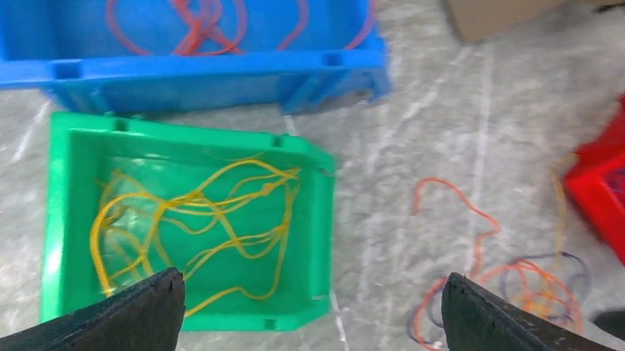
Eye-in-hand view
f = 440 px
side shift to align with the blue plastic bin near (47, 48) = Left by 17.4 centimetres.
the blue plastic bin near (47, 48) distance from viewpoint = 27.2 centimetres.
